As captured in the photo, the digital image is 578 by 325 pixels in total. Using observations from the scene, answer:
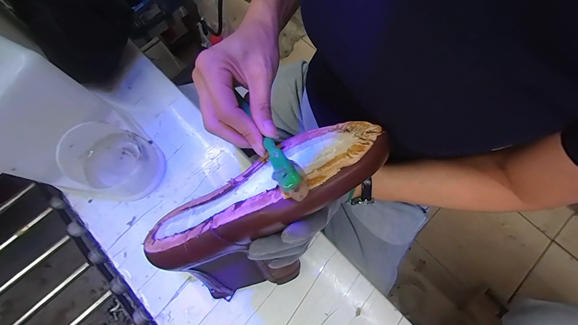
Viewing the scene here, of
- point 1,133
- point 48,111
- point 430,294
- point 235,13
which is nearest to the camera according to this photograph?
point 1,133

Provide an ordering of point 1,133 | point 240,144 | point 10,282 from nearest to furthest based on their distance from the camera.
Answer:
point 240,144, point 1,133, point 10,282

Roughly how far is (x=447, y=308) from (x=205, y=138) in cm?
114.2

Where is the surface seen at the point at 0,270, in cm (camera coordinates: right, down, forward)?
(-43.3, 16.2, 38.9)

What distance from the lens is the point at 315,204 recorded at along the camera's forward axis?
0.657ft

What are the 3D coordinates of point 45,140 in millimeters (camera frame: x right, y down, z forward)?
(-298, -27, 317)

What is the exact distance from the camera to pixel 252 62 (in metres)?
0.217

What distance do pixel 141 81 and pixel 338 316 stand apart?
0.471 m

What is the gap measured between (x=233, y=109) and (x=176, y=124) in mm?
249

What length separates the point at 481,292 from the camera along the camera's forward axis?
1.033 meters

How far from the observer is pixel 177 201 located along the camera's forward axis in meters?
0.380

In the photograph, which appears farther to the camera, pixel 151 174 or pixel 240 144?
pixel 151 174

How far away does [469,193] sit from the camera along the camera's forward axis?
0.284 meters

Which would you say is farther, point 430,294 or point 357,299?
point 430,294

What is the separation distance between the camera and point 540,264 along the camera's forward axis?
1100 mm

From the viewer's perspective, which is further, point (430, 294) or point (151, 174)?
point (430, 294)

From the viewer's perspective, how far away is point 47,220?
1.355 feet

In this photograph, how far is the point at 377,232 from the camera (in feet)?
1.406

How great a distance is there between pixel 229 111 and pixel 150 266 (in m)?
0.274

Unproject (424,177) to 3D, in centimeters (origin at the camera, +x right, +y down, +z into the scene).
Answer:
(15.9, 1.7, 30.4)

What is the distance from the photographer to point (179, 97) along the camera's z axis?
42.8 cm

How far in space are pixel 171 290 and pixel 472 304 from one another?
117.7 cm

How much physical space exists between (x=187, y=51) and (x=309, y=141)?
1.404 metres
